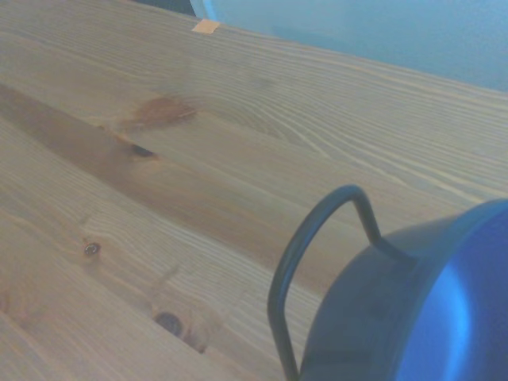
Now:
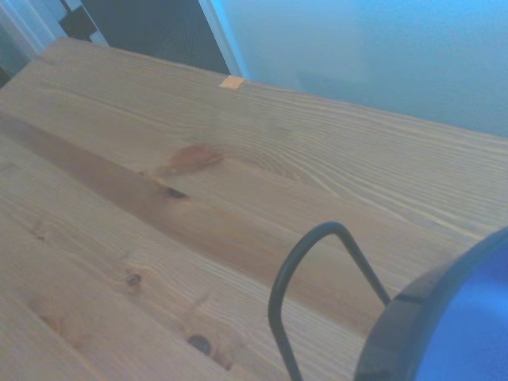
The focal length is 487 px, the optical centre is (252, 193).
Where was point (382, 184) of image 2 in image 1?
[379, 144]
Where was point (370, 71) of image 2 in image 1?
[353, 26]
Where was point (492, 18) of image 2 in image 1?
out of view
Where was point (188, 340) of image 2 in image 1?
[155, 318]
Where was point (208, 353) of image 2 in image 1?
[178, 334]
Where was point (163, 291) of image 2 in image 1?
[127, 262]
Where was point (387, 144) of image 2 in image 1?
[384, 99]
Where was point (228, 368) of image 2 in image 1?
[201, 351]
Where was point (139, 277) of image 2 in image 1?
[98, 246]
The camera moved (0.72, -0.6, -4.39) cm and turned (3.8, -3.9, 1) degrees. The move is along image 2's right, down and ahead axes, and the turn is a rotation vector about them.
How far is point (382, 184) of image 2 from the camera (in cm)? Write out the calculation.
Match in image 1: (379, 144)
Lens distortion: small
Corrected for the turn = (379, 144) rotated by (-3.8, 3.9, -1) degrees = (414, 173)
Disparity in x = 414 - 382 = 32 px
Pixels from centre = 414 - 252 = 162 px
Depth = (focal length * move right - pixels from centre * move ahead) / disparity = (487 * 0.72 - 162 * (-4.39)) / 32 = (350.64 - (-711.18)) / 32 = 1061.82 / 32 = 33.2 cm
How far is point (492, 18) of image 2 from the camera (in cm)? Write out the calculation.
Match in image 1: out of view, so can't triangulate
Estimated depth: about 49.8 cm
